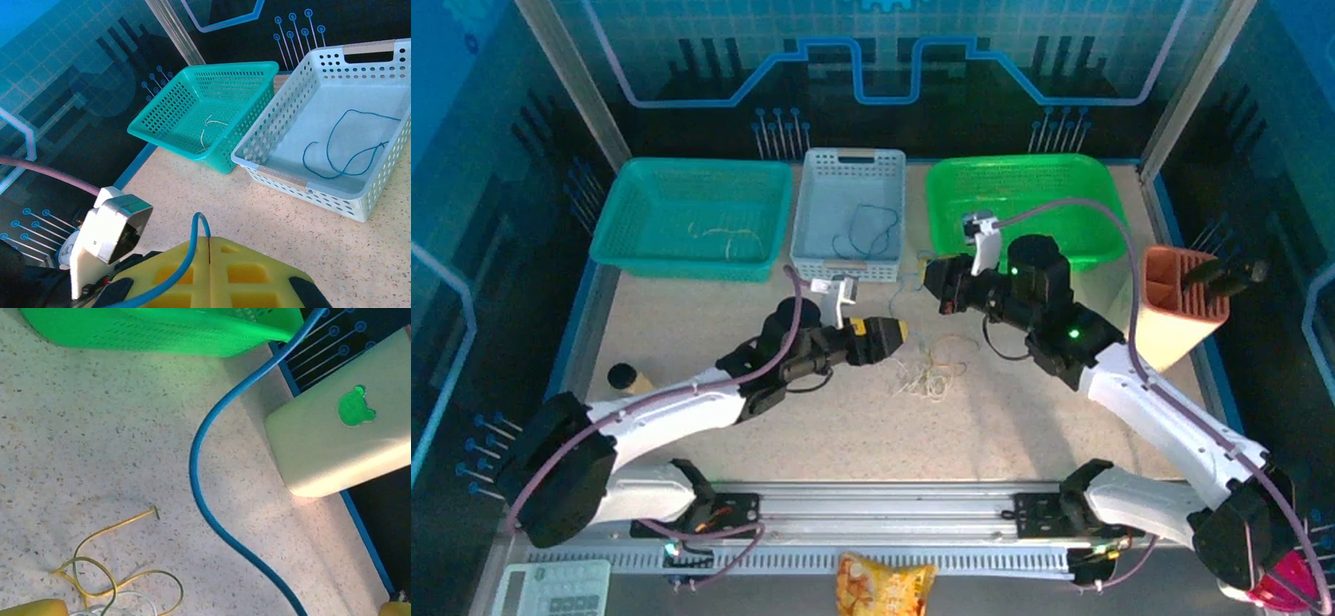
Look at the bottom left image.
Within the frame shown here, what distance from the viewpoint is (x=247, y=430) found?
1.622ft

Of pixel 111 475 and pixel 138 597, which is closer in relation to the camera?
pixel 138 597

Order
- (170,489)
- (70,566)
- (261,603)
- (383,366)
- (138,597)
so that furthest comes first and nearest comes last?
1. (383,366)
2. (261,603)
3. (170,489)
4. (138,597)
5. (70,566)

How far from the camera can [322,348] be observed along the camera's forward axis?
0.68 meters

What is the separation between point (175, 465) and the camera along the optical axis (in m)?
0.37

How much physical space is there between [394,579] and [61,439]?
59.4 centimetres

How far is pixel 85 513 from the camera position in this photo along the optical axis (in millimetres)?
278

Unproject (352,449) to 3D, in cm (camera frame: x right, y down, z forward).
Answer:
(16.8, -1.4, 45.0)

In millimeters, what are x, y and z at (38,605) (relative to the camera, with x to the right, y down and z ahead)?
(-36, 31, 85)

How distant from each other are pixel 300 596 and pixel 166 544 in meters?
0.19

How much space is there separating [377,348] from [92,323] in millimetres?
310

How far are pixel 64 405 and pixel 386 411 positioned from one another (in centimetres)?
32.4

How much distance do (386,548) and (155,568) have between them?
1.622ft

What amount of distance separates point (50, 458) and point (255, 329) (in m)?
0.23

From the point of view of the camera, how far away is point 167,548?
0.32 meters

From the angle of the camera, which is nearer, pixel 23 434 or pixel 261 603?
pixel 23 434

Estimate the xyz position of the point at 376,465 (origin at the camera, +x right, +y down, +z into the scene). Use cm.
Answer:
(19.8, 0.4, 45.5)

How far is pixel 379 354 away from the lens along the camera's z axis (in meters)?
0.43

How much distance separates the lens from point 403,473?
0.62m

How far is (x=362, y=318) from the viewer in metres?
0.64

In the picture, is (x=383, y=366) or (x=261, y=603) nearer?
(x=261, y=603)

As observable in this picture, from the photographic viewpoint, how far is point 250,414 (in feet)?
1.71

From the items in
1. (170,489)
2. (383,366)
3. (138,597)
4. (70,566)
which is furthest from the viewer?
(383,366)
